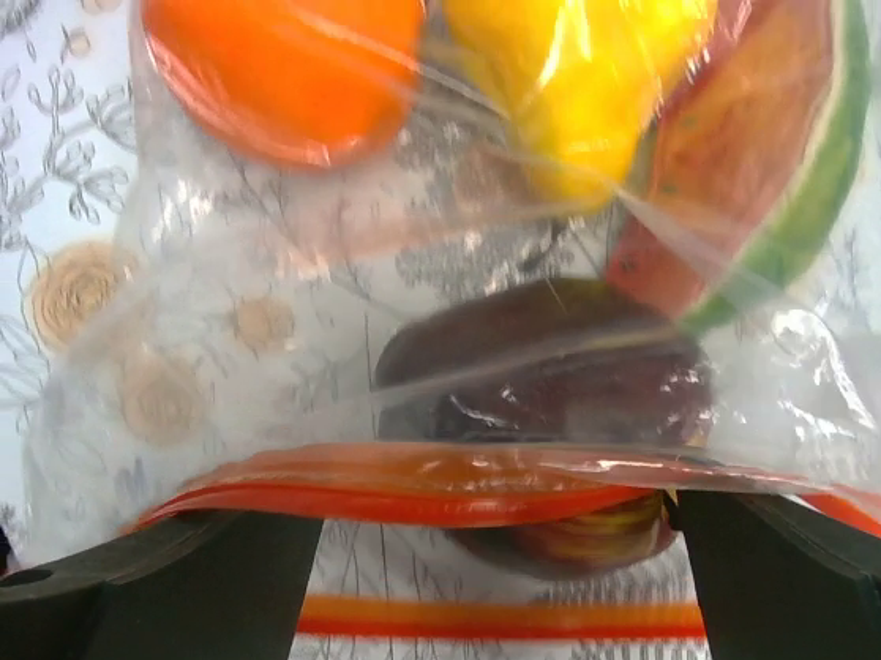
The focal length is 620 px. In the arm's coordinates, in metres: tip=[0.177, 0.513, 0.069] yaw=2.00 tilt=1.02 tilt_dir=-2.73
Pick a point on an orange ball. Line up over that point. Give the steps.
Orange ball: at (303, 82)
Going straight down, the gripper lands at: (500, 465)
Offset right in the image: about -0.052 m
Offset up in the image: about 0.100 m
Image right, in the arm's axes = (cos(yaw), sin(yaw)) = (cos(2.00), sin(2.00)) = (-0.416, 0.909)
Image up, in the arm's axes = (-sin(yaw), cos(yaw)) = (-0.909, -0.416)
Move = offset right * image right + offset up * image up = -0.052 * (-0.416, 0.909) + 0.100 * (-0.909, -0.416) = (-0.069, -0.089) m
Goal = tip + move = (0.177, 0.513) + (-0.069, -0.089) = (0.108, 0.424) m
Length of the move = sqrt((-0.069)^2 + (-0.089)^2) = 0.113 m
Lined up before the move (within 0.02 m)? 0.113 >= 0.02, so no
